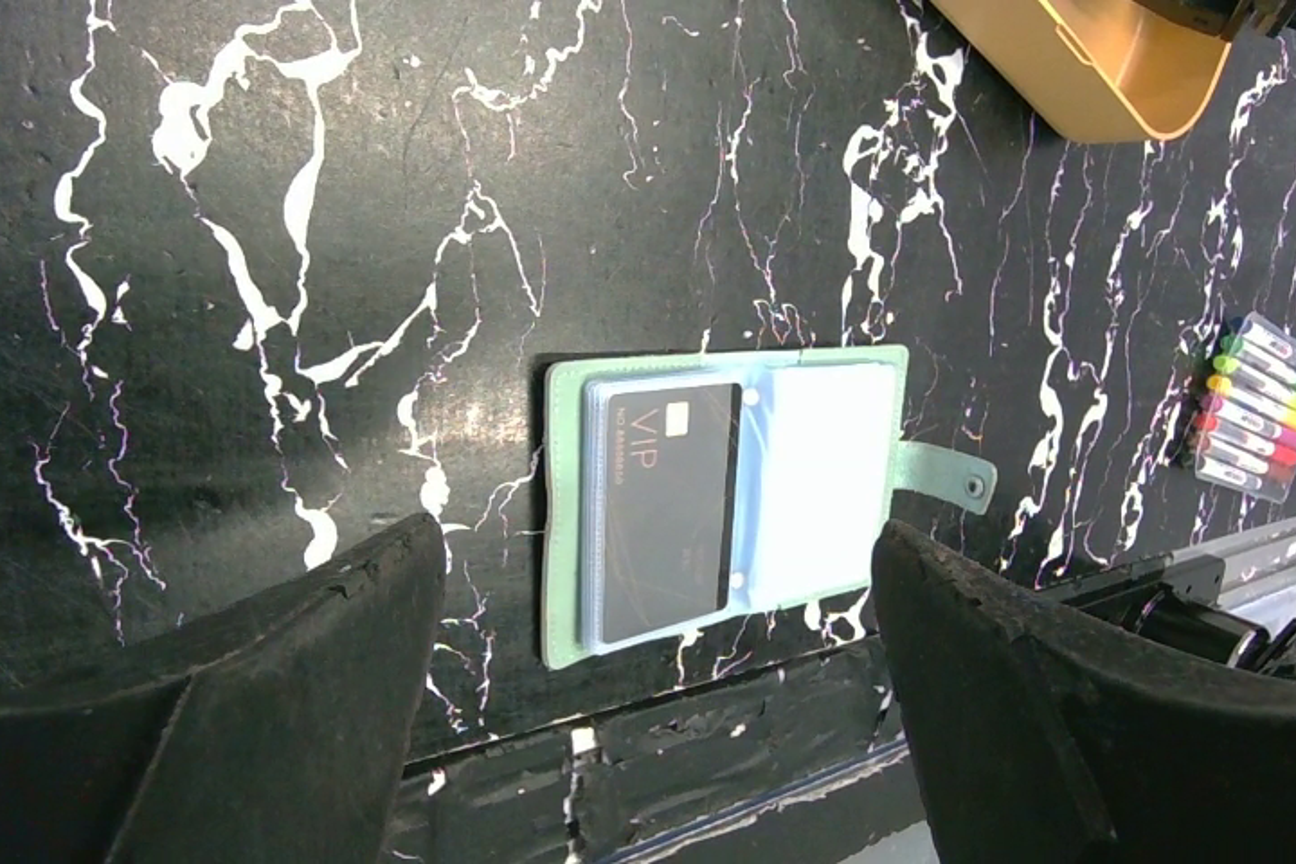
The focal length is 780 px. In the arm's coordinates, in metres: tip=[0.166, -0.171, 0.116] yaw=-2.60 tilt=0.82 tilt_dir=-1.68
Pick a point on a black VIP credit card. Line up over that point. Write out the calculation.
Black VIP credit card: at (674, 427)
Where the gripper would land: (473, 425)
Error right in the picture ~ 0.063 m
Error up in the picture ~ -0.006 m
Picture right, in the arm's axes = (cos(yaw), sin(yaw)) = (cos(-2.60), sin(-2.60)) = (-0.857, -0.516)
Picture up, in the arm's axes = (-sin(yaw), cos(yaw)) = (0.516, -0.857)
Move = error right * picture right + error up * picture up = 0.063 * (-0.857, -0.516) + (-0.006) * (0.516, -0.857) = (-0.057, -0.027) m
Target = tip + move = (0.166, -0.171) + (-0.057, -0.027) = (0.109, -0.198) m
Length of the move = sqrt((-0.057)**2 + (-0.027)**2) = 0.063 m
Already lined up (within 0.02 m)? 0.063 >= 0.02, so no
